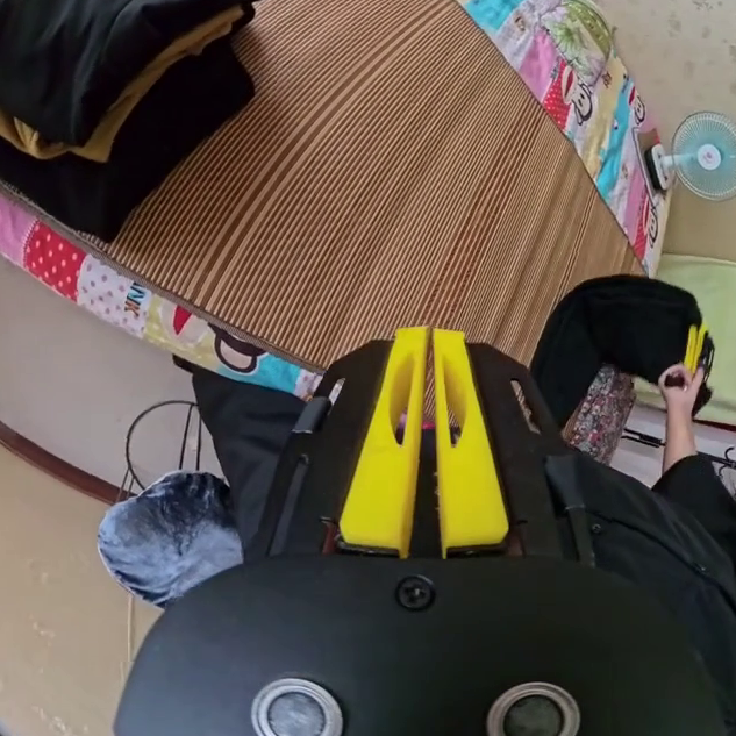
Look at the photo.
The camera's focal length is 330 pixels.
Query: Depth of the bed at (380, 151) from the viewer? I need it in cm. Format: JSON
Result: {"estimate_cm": 56.3}
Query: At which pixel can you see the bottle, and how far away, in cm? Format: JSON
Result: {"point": null, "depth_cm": null}
